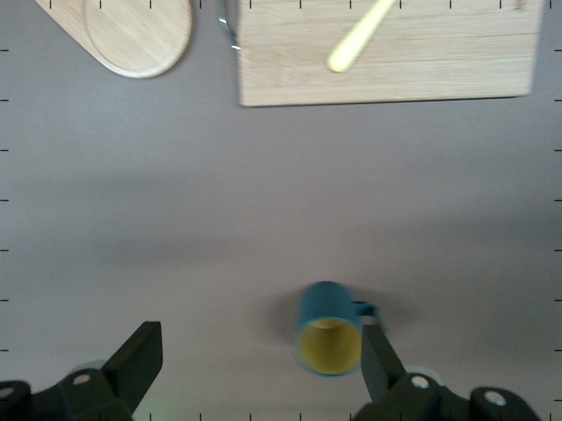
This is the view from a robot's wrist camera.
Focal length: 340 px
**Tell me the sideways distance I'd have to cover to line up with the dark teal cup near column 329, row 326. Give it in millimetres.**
75 millimeters to the right

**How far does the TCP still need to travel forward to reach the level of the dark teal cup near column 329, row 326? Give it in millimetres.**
about 307 millimeters

